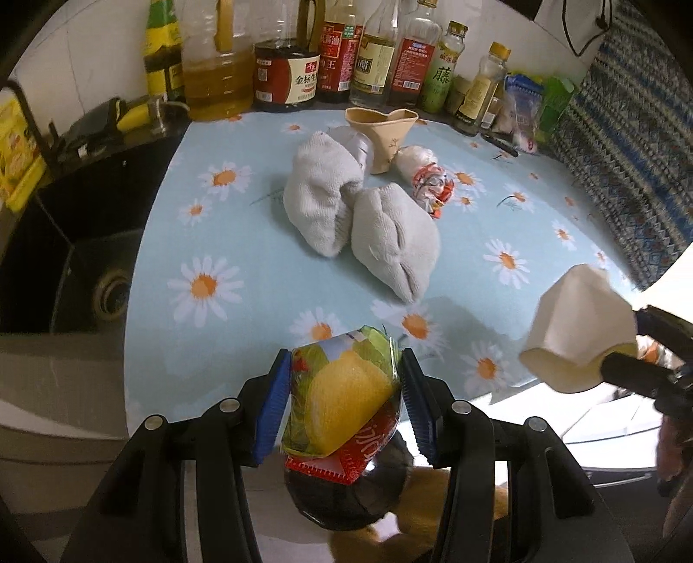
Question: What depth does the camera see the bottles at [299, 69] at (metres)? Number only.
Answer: 0.280

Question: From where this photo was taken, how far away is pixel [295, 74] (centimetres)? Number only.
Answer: 28.4

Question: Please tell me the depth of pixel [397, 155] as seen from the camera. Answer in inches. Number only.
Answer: 10.1

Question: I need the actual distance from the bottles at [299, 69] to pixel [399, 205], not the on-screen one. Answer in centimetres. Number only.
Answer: 28.6

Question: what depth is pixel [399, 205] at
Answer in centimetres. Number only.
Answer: 18.7

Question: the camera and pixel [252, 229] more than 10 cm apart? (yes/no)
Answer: Yes.

